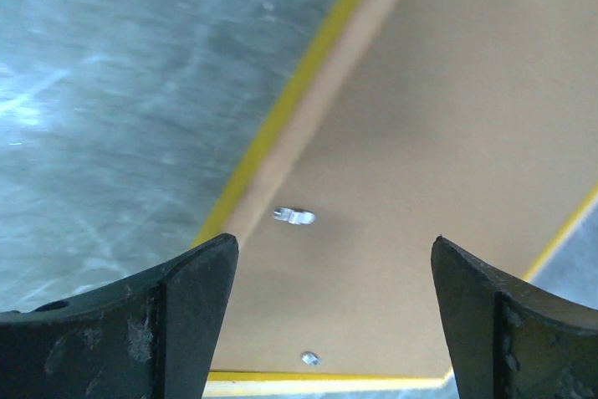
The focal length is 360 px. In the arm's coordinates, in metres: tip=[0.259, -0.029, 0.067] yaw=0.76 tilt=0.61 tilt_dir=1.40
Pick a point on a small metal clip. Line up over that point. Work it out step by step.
Small metal clip: at (297, 217)
Going straight down, the gripper lands at: (280, 180)
Offset right in the image ≈ 0.007 m
Offset up in the image ≈ -0.026 m
Image right, in the arm's axes = (cos(yaw), sin(yaw)) = (cos(0.76), sin(0.76)) = (0.725, 0.689)
Image up, in the arm's axes = (-sin(yaw), cos(yaw)) = (-0.689, 0.725)
Move = offset right × image right + offset up × image up = 0.007 × (0.725, 0.689) + (-0.026) × (-0.689, 0.725) = (0.023, -0.014) m
New position = tip + move = (0.259, -0.029) + (0.023, -0.014) = (0.282, -0.043) m
Length of the move = √(0.023² + (-0.014)²) = 0.027 m
Lined up before the move (within 0.02 m)? 0.027 ≥ 0.02, so no
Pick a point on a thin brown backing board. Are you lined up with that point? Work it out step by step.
Thin brown backing board: at (502, 87)
Going straight down, the gripper lands at: (280, 180)
Offset right in the image ≈ 0.156 m
Offset up in the image ≈ 0.034 m
Image right, in the arm's axes = (cos(yaw), sin(yaw)) = (cos(0.76), sin(0.76)) = (0.725, 0.689)
Image up, in the arm's axes = (-sin(yaw), cos(yaw)) = (-0.689, 0.725)
Move = offset right × image right + offset up × image up = 0.156 × (0.725, 0.689) + 0.034 × (-0.689, 0.725) = (0.090, 0.132) m
New position = tip + move = (0.259, -0.029) + (0.090, 0.132) = (0.349, 0.103) m
Length of the move = √(0.090² + 0.132²) = 0.160 m
Lined up (within 0.02 m)? 0.160 ≥ 0.02, so no
